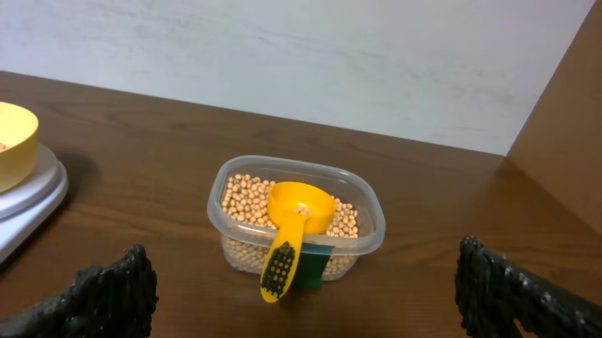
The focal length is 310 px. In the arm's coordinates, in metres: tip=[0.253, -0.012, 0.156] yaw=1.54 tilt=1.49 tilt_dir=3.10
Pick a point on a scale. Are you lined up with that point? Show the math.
Scale: pixel (32, 198)
Spot straight below the gripper: below the picture
Error right in the picture ≈ -0.219 m
Error up in the picture ≈ 0.153 m
Picture right, in the arm's axes = (cos(yaw), sin(yaw)) = (cos(1.54), sin(1.54)) = (0.031, 1.000)
Picture up, in the arm's axes = (-sin(yaw), cos(yaw)) = (-1.000, 0.031)
Move = error right × picture right + error up × picture up = -0.219 × (0.031, 1.000) + 0.153 × (-1.000, 0.031) = (-0.160, -0.214) m
New position = tip + move = (0.253, -0.012) + (-0.160, -0.214) = (0.093, -0.226) m
Length of the move = √((-0.160)² + (-0.214)²) = 0.267 m
Lined up (within 0.02 m)? 0.267 ≥ 0.02, so no
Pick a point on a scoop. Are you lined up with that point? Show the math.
Scoop: pixel (293, 195)
Spot straight below the gripper: below the picture
Error right in the picture ≈ 0.013 m
Error up in the picture ≈ 0.192 m
Picture right, in the arm's axes = (cos(yaw), sin(yaw)) = (cos(1.54), sin(1.54)) = (0.031, 1.000)
Picture up, in the arm's axes = (-sin(yaw), cos(yaw)) = (-1.000, 0.031)
Move = error right × picture right + error up × picture up = 0.013 × (0.031, 1.000) + 0.192 × (-1.000, 0.031) = (-0.192, 0.019) m
New position = tip + move = (0.253, -0.012) + (-0.192, 0.019) = (0.061, 0.007) m
Length of the move = √((-0.192)² + 0.019²) = 0.193 m
Lined up (within 0.02 m)? 0.193 ≥ 0.02, so no
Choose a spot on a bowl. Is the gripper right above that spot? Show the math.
Bowl: pixel (17, 118)
Spot straight below the gripper: below the picture
Error right in the picture ≈ -0.261 m
Error up in the picture ≈ 0.207 m
Picture right, in the arm's axes = (cos(yaw), sin(yaw)) = (cos(1.54), sin(1.54)) = (0.031, 1.000)
Picture up, in the arm's axes = (-sin(yaw), cos(yaw)) = (-1.000, 0.031)
Move = error right × picture right + error up × picture up = -0.261 × (0.031, 1.000) + 0.207 × (-1.000, 0.031) = (-0.215, -0.255) m
New position = tip + move = (0.253, -0.012) + (-0.215, -0.255) = (0.038, -0.267) m
Length of the move = √((-0.215)² + (-0.255)²) = 0.334 m
Lined up (within 0.02 m)? 0.334 ≥ 0.02, so no
